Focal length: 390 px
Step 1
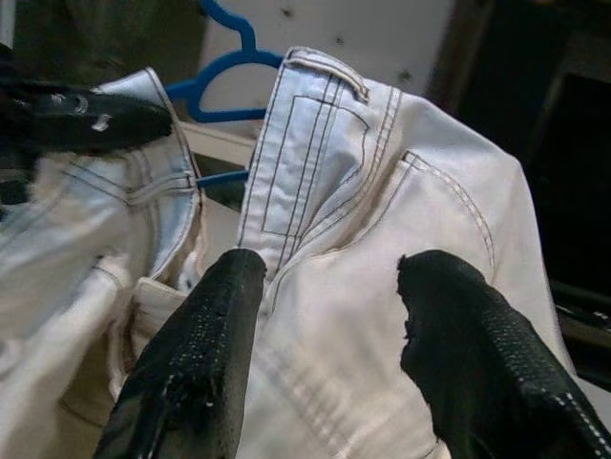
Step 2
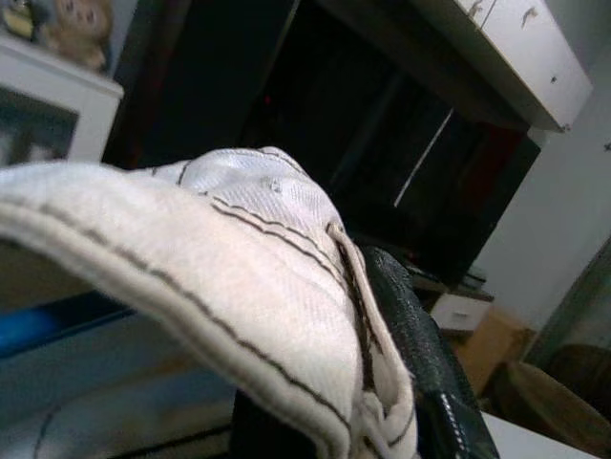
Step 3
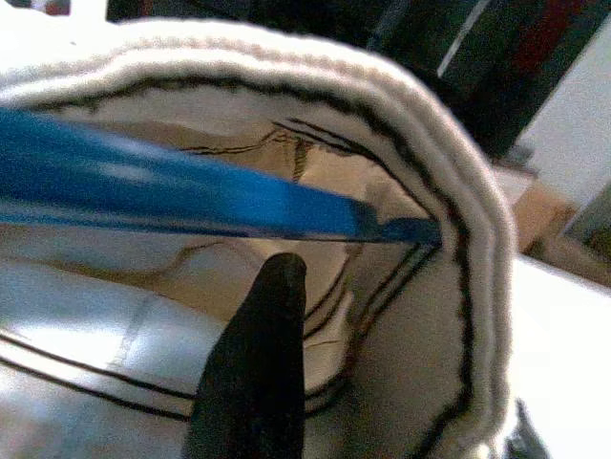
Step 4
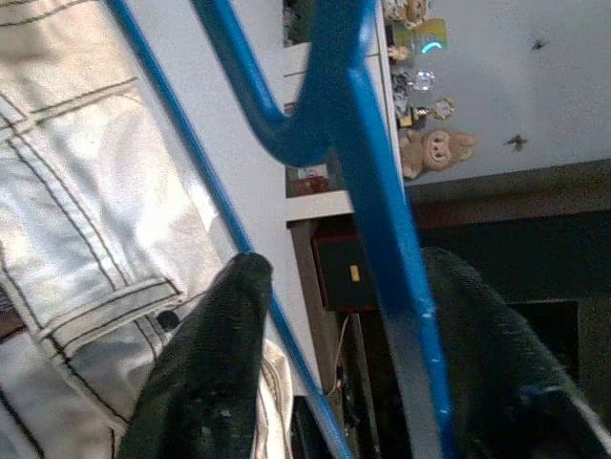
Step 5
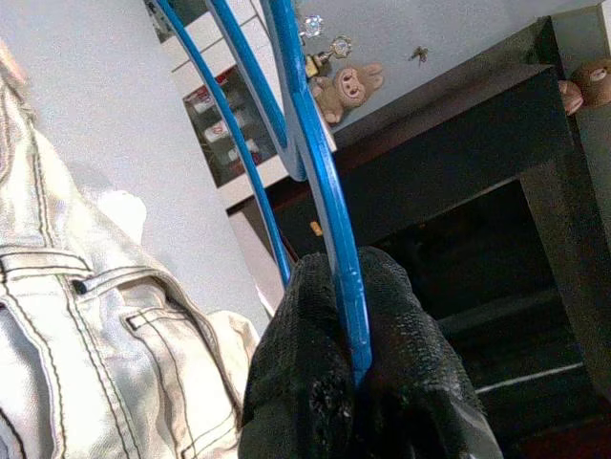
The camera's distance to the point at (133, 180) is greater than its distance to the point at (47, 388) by 272 millimetres.
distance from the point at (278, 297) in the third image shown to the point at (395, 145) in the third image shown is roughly 39 millimetres
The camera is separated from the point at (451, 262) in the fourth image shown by 86 millimetres.
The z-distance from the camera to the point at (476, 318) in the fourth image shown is 71 millimetres.
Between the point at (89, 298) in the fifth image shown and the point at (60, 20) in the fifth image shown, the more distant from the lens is the point at (60, 20) in the fifth image shown.
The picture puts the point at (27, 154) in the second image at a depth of 863 millimetres.
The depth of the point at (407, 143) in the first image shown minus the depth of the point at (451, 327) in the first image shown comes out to 132 millimetres.
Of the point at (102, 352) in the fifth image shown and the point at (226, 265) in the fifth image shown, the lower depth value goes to the point at (102, 352) in the fifth image shown.
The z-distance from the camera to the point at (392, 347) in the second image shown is 61 millimetres.
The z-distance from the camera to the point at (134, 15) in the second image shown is 1070 millimetres.
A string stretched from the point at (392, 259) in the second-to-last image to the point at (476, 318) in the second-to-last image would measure 21 millimetres.
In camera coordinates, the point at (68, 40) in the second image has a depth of 969 millimetres.
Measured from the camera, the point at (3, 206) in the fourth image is 127 millimetres away.
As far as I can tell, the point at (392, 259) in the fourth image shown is 64 millimetres from the camera.
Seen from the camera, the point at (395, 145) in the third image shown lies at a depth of 58 millimetres.
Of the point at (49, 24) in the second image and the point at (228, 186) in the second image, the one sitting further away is the point at (49, 24) in the second image.
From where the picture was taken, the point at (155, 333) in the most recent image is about 199 millimetres away.
